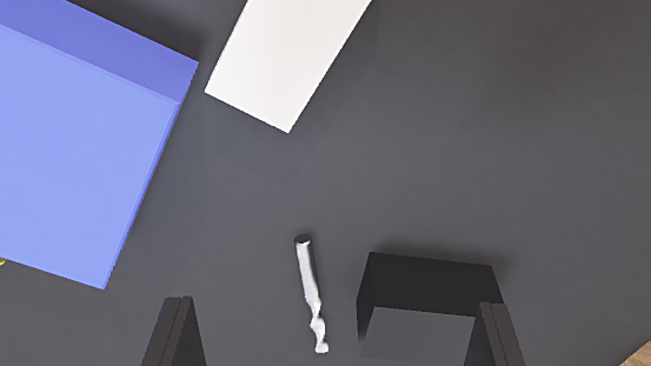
Input: How much is the distance from the point at (10, 171) to the block seen at (287, 44), in inches? No need to be exact.
Output: 3
Input: How much is the distance from the point at (30, 38) to the box seen at (58, 127), in inches? No need to be exact.
Output: 1
Input: How much is the distance from the point at (333, 312) to the point at (531, 114), in inches? No need to be exact.
Output: 4
Input: How much is the distance from the point at (566, 238) to the point at (250, 300), in inches? No need to be exact.
Output: 5
